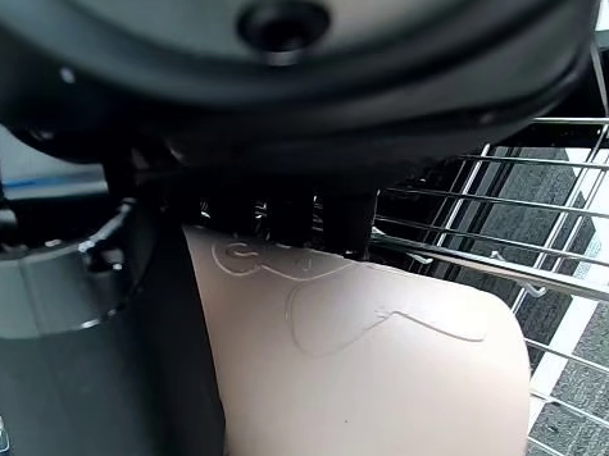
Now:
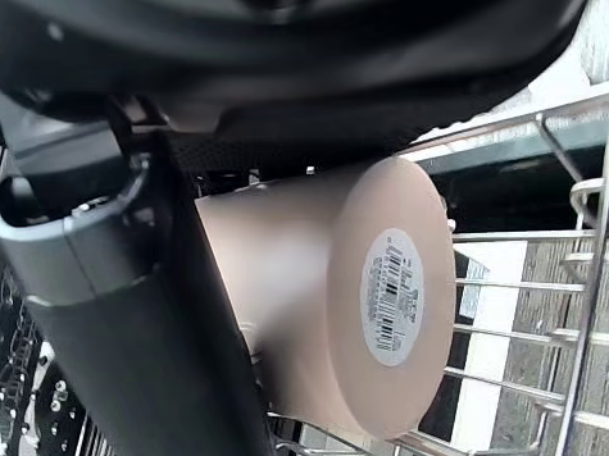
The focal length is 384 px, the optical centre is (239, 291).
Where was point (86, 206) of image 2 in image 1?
moved
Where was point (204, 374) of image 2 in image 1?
on the gripper
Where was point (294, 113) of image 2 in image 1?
on the gripper
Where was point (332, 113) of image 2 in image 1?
on the gripper
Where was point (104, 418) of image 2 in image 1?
on the gripper
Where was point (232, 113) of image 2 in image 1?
on the gripper
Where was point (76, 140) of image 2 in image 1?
moved
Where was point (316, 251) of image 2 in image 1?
moved
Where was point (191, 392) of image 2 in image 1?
on the gripper
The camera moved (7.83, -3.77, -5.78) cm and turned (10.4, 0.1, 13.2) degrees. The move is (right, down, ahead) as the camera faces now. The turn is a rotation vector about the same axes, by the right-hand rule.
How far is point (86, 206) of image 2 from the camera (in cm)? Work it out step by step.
Match in image 1: it moved, so can't triangulate
Depth by eye ~ 5.3 cm
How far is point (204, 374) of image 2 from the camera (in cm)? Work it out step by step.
Match in image 1: it moves with the camera, so can't triangulate
Depth by eye ~ 6.5 cm
